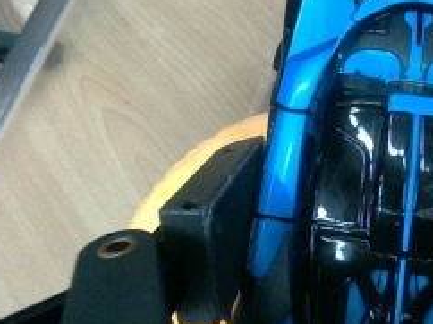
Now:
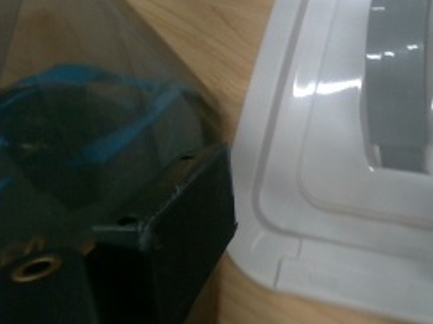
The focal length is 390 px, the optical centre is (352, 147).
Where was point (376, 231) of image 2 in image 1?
out of view
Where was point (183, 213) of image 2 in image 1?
on the gripper
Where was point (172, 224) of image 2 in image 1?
on the gripper
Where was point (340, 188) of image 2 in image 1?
out of view
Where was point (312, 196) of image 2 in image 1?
out of view
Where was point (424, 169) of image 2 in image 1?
out of view
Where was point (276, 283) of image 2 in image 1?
out of view
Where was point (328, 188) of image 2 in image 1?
out of view
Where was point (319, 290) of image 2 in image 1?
out of view
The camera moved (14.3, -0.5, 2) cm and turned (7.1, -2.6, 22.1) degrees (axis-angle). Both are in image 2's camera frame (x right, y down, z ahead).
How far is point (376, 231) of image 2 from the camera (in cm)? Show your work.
Match in image 1: out of view, so can't triangulate
Depth by eye ≈ 17.3 cm
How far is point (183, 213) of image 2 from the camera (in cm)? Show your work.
Match in image 1: it moves with the camera, so can't triangulate
Depth by eye ≈ 7.4 cm
